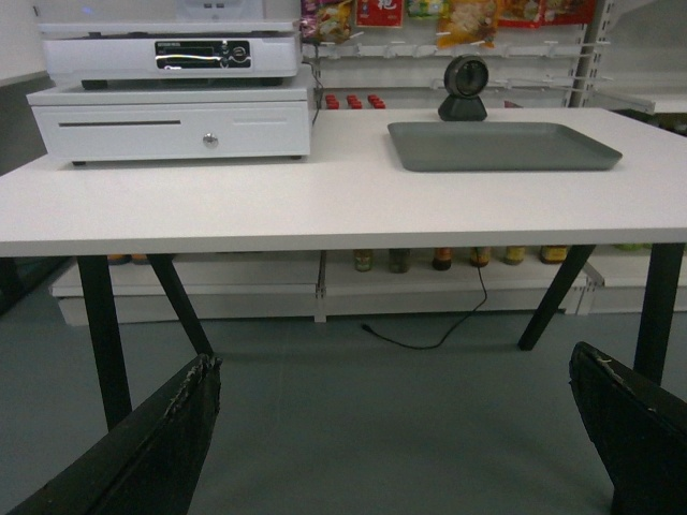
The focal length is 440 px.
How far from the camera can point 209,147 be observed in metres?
0.662

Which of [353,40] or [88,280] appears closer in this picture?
[88,280]

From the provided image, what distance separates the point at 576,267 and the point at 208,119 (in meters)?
0.946

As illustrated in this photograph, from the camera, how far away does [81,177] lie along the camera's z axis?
0.641 metres

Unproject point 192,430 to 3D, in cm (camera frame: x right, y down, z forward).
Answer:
(-3.2, 3.4, 8.7)

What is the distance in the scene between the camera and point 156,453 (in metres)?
0.074

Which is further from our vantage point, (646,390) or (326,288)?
(326,288)

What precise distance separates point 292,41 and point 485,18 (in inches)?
40.07

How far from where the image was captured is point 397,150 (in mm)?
731

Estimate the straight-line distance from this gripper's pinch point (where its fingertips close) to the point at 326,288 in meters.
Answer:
1.357

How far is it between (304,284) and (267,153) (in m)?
0.808

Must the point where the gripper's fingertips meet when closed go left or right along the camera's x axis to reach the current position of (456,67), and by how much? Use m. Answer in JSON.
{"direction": "right", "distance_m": 0.211}

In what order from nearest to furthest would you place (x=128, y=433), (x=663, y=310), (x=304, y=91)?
(x=128, y=433), (x=304, y=91), (x=663, y=310)

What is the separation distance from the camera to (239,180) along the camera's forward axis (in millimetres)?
620

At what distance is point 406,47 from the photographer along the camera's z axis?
1436 mm

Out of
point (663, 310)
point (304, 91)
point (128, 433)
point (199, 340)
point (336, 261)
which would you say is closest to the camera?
point (128, 433)

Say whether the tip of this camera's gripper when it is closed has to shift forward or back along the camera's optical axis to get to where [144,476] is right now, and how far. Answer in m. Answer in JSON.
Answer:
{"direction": "back", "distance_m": 0.028}

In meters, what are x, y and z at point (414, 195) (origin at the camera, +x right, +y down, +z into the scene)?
(0.084, -0.093, 0.574)

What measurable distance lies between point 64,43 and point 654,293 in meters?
1.035

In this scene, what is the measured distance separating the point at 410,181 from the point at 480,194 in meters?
0.100

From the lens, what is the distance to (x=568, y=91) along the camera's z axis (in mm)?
1547

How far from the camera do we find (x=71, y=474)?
0.066 meters

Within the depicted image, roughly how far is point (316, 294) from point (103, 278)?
31.87 inches

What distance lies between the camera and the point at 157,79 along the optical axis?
0.651 m

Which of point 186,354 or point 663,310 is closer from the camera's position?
point 663,310

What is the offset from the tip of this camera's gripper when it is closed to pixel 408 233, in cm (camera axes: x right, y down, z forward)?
(5.5, -5.9, 37.9)

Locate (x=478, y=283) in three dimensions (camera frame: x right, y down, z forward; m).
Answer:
(0.428, 0.060, 1.458)
